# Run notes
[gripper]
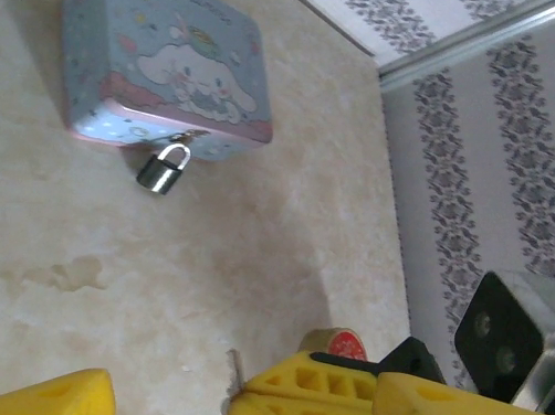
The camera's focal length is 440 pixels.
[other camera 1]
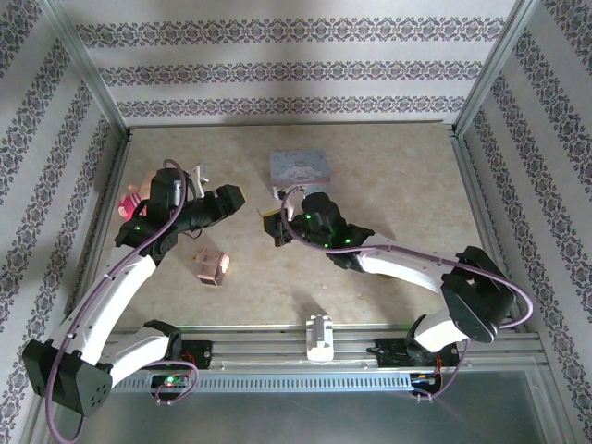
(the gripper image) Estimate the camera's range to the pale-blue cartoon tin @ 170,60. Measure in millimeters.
338mm.

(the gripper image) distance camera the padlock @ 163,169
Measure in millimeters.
370mm.

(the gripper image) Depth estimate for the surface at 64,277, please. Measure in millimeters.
307mm.

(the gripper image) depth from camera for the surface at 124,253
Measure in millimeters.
352mm.

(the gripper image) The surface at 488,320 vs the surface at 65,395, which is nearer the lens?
The surface at 65,395.

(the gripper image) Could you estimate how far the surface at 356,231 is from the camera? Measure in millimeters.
670mm.

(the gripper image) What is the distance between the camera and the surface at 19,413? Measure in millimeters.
65mm.

